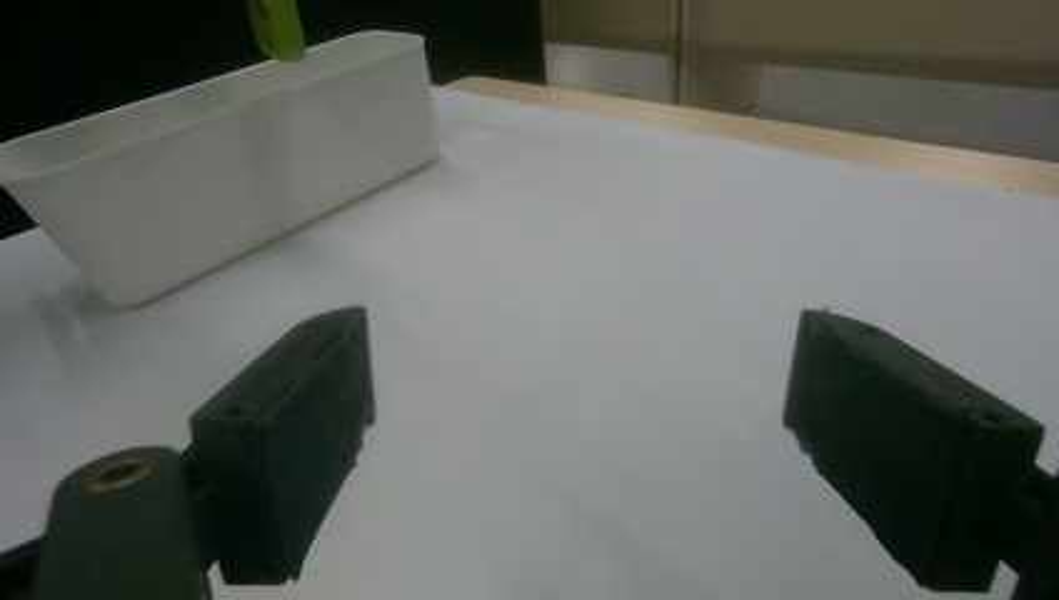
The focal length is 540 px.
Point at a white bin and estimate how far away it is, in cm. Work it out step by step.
Location: (166, 181)
Edges: (46, 230), (433, 110)
Apparent size = √((433 − 46)² + (230 − 110)²) = 405 px
True size ≈ 25.7 cm
Depth = focal length × true size ÷ apparent size = 540 × 25.7 ÷ 405 = 34.3 cm
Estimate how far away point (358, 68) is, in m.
0.376
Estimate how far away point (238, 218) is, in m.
0.363
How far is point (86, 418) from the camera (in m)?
0.271
